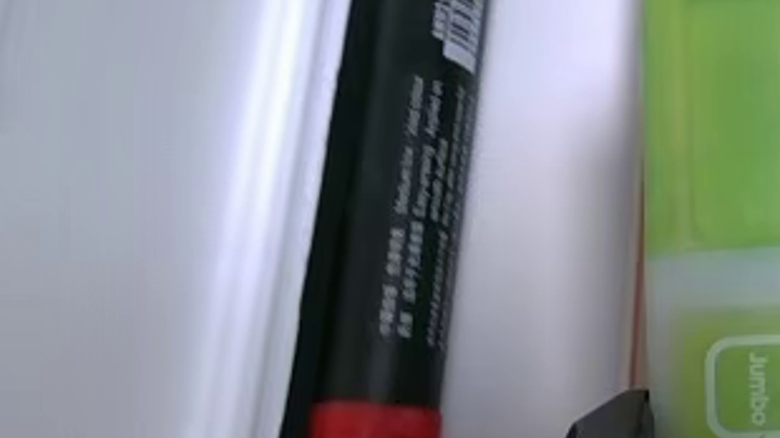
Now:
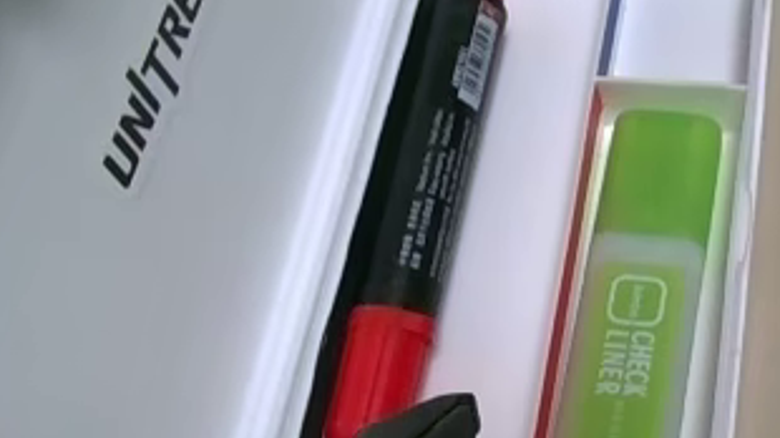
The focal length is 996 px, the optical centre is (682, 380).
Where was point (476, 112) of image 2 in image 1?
[472, 77]
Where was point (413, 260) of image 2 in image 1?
[402, 325]
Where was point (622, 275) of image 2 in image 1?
[723, 339]
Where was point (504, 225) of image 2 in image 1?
[527, 249]
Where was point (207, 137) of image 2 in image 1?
[46, 170]
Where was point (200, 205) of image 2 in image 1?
[46, 288]
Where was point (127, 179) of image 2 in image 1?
out of view
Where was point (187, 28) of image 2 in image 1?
out of view
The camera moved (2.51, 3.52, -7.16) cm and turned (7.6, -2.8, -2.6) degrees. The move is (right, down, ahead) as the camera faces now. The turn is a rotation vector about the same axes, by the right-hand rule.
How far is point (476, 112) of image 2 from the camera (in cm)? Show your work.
Match in image 1: (472, 77)
Lens distortion: small
With the camera's turn undone = (472, 77) rotated by (-7.6, 2.8, 2.6) degrees = (539, 211)
Shift in y = 211 − 112 = 99 px
Pixels from centre = 211 − 380 = -169 px
Depth = (focal length × move down − pixels from centre × move ahead) ÷ shift = (996 × 3.52 − (-169) × (-7.16)) ÷ 99 = (3505.92 − 1210.04) ÷ 99 = 2295.88 ÷ 99 = 23.2 cm
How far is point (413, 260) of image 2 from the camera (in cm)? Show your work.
Match in image 1: (402, 325)
Lens distortion: small
With the camera's turn undone = (402, 325) rotated by (-7.6, 2.8, 2.6) degrees = (453, 446)
Shift in y = 446 − 260 = 186 px
Pixels from centre = 446 − 380 = 66 px
Depth = (focal length × move down − pixels from centre × move ahead) ÷ shift = (996 × 3.52 − 66 × (-7.16)) ÷ 186 = (3505.92 − (-472.56)) ÷ 186 = 3978.48 ÷ 186 = 21.4 cm
